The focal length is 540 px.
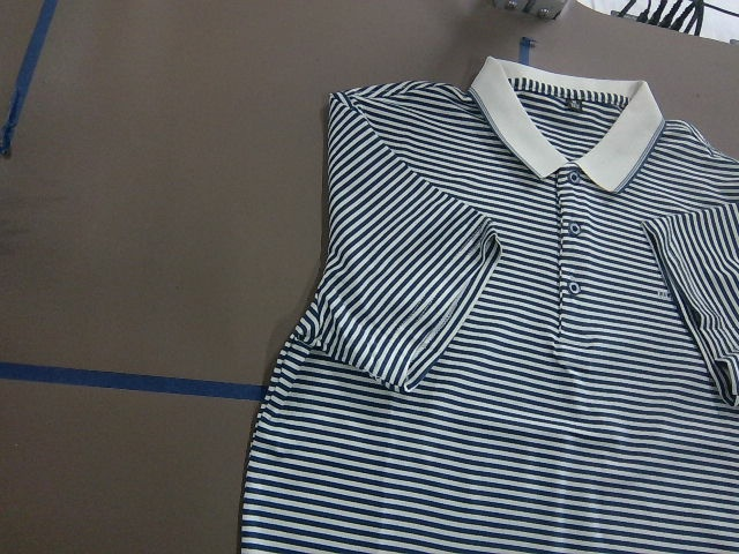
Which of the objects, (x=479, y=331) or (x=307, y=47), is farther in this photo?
(x=307, y=47)

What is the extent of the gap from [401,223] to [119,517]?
273 mm

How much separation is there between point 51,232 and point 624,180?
1.485 ft

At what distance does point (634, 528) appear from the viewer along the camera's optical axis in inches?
14.75

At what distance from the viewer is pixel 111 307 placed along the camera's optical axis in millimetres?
358

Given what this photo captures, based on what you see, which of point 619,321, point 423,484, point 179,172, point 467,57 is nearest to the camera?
point 423,484

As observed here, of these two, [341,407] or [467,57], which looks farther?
[467,57]

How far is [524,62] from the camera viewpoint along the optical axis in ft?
1.641

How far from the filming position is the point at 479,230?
424mm

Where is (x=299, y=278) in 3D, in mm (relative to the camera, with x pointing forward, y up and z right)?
(393, 1, -52)

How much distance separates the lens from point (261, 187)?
0.408 m

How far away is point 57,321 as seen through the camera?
13.73 inches

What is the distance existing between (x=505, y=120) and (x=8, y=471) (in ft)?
1.446

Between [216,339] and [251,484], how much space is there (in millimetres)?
97

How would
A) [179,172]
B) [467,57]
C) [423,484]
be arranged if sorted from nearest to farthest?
1. [423,484]
2. [179,172]
3. [467,57]

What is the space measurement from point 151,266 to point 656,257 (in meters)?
0.404

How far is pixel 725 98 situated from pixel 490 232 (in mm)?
331

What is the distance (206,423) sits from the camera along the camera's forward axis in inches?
13.72

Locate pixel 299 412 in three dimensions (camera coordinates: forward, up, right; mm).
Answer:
(360, -89, -47)

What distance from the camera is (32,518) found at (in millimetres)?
313

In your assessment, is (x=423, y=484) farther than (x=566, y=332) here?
No

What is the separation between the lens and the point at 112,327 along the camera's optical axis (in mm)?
355

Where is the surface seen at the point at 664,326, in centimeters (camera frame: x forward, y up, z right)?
(43.6, -3.7, 23.9)
